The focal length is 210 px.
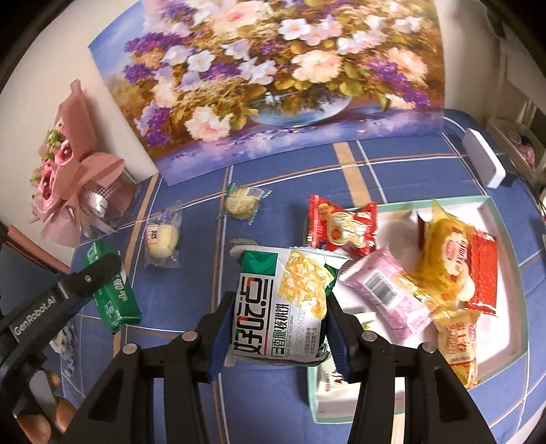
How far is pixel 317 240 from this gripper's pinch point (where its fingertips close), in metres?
0.11

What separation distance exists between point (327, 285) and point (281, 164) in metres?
0.28

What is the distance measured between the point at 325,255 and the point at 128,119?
425 mm

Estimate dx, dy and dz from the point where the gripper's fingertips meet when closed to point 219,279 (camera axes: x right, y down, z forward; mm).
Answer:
(-79, 16, 146)

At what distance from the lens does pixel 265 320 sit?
0.314 feet

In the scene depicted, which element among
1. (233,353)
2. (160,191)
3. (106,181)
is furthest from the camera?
(160,191)

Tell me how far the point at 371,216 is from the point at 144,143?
41.9 cm

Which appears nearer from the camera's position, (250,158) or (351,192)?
(351,192)

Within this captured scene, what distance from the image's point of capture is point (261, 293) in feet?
0.33

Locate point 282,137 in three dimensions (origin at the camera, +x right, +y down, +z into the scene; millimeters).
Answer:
(10, -178, 333)

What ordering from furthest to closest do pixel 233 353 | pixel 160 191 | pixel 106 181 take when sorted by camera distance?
pixel 160 191
pixel 106 181
pixel 233 353

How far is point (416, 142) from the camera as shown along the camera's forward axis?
29.0 cm

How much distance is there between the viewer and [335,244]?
8.11 inches

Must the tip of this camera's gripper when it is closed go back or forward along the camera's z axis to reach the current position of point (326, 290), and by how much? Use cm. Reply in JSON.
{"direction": "back", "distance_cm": 2.7}

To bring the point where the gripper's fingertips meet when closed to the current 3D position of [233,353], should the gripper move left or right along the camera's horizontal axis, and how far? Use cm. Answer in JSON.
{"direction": "left", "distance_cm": 2.3}

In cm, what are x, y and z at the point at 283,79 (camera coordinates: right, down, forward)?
(1.0, -24.4, 25.0)

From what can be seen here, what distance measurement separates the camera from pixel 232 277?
0.27 m

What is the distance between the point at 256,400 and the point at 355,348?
0.637 ft

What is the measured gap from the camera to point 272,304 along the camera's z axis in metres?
0.10

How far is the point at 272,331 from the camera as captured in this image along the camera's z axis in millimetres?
94

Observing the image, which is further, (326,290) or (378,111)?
(378,111)

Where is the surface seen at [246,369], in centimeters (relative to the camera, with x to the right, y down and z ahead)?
(-3.6, 15.1, 21.2)

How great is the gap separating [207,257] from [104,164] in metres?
0.26

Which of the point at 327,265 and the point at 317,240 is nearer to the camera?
the point at 327,265

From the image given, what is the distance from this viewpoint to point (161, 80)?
0.755 feet

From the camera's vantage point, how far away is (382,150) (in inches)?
11.83

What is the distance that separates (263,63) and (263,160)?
0.581ft
